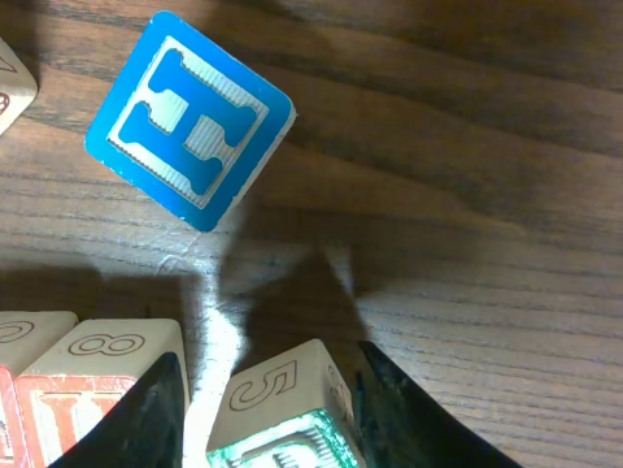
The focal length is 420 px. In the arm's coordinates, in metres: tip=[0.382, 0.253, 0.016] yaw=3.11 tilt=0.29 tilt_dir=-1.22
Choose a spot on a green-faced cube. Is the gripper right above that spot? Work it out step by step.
Green-faced cube: pixel (283, 417)
Going straight down, the gripper lands at: (257, 386)
Gap right in the picture ≈ 0.006 m
Gap up in the picture ≈ -0.001 m
Picture right, in the arm's axes = (cos(yaw), sin(yaw)) = (cos(3.11), sin(3.11)) = (-1.000, 0.032)
Picture up, in the arm's axes = (-sin(yaw), cos(yaw)) = (-0.032, -1.000)
Move = gap right × picture right + gap up × picture up = 0.006 × (-1.000, 0.032) + (-0.001) × (-0.032, -1.000) = (-0.006, 0.001) m
New position = tip + move = (0.382, 0.253) + (-0.006, 0.001) = (0.376, 0.254) m
Distance to move = √((-0.006)² + 0.001²) = 0.006 m
Lined up (within 0.02 m)? 0.006 < 0.02, so yes
